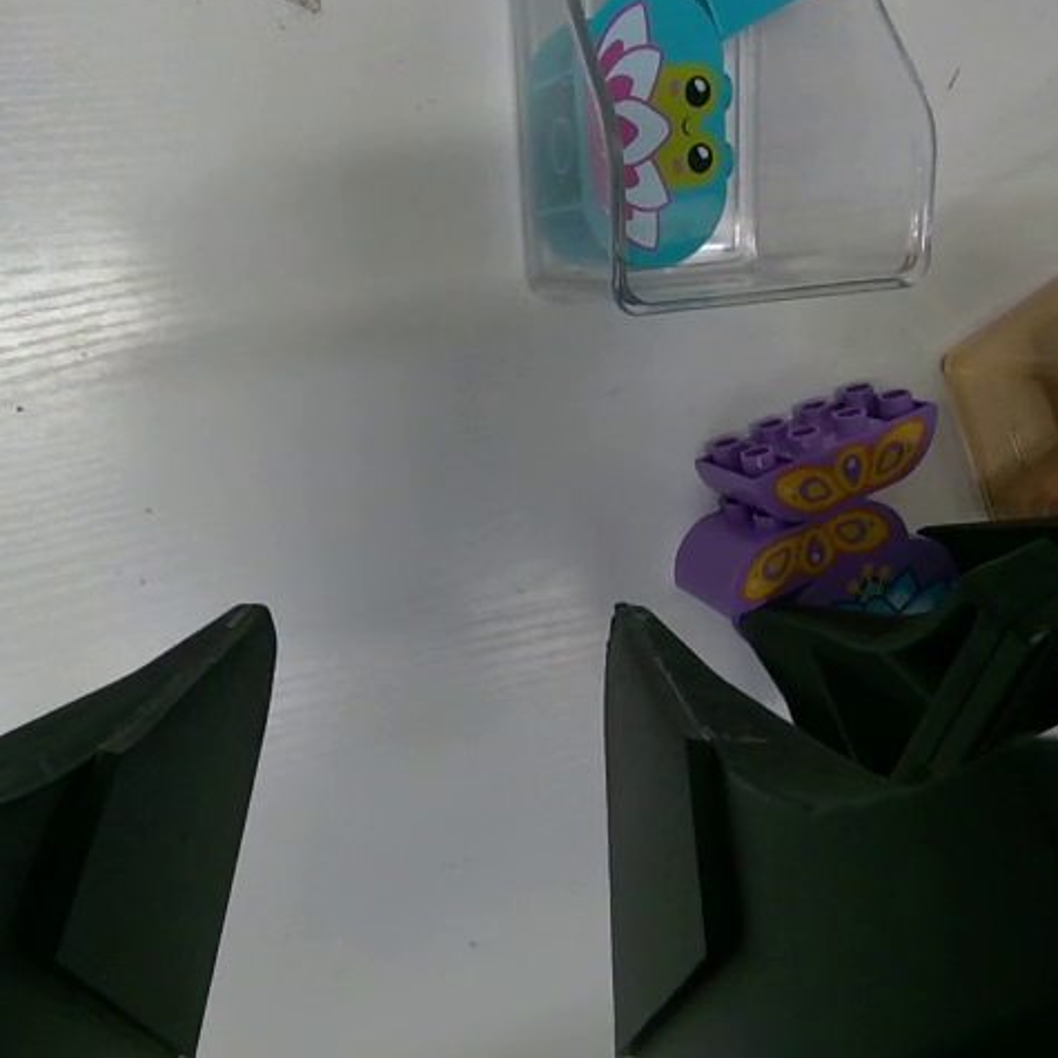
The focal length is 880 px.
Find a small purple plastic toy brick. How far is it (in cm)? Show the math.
Pixel: (849, 444)
Opposite edges: (722, 495), (934, 408)
Apparent span = sqrt((934 - 722)^2 + (495 - 408)^2) = 229 px
Real span: about 6.6 cm
Distance from the camera = focal length * real span / apparent span = 880 * 6.6 / 229 = 25.4 cm
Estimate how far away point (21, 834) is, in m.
0.066
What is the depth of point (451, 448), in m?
0.251
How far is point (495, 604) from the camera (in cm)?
26.7
